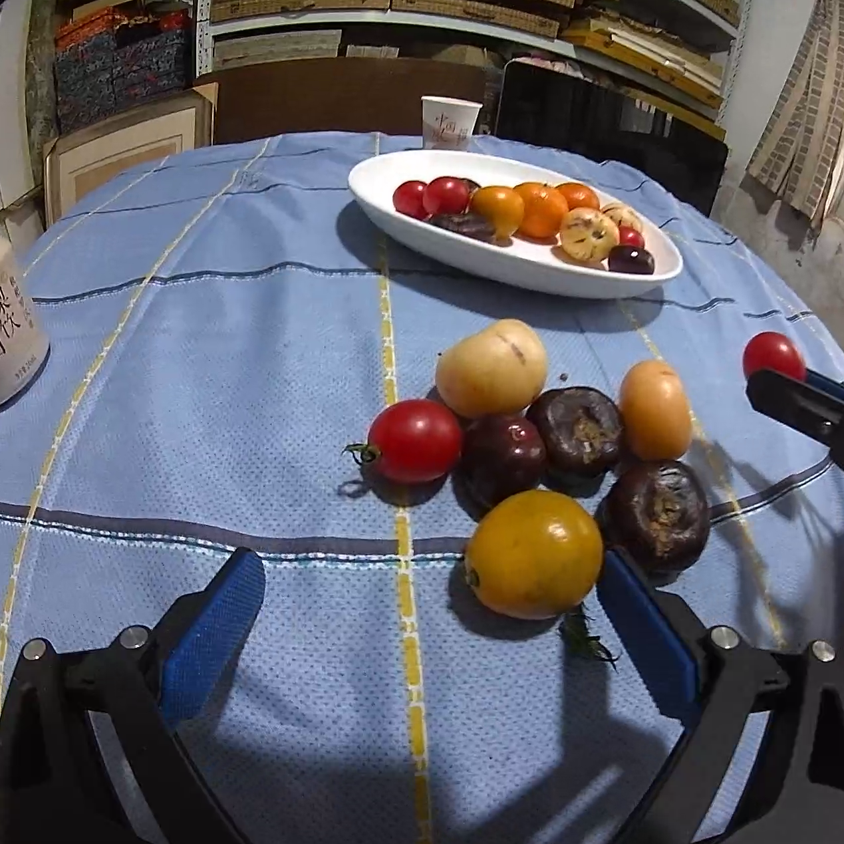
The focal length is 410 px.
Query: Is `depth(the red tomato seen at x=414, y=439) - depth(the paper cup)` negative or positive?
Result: negative
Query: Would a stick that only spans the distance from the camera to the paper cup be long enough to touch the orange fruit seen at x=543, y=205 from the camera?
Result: yes
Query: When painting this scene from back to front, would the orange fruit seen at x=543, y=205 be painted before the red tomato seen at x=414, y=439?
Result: yes
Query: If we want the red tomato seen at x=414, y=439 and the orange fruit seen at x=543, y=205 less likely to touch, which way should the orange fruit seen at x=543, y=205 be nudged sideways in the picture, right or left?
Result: right
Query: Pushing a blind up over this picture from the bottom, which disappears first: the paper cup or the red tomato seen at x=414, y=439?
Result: the red tomato
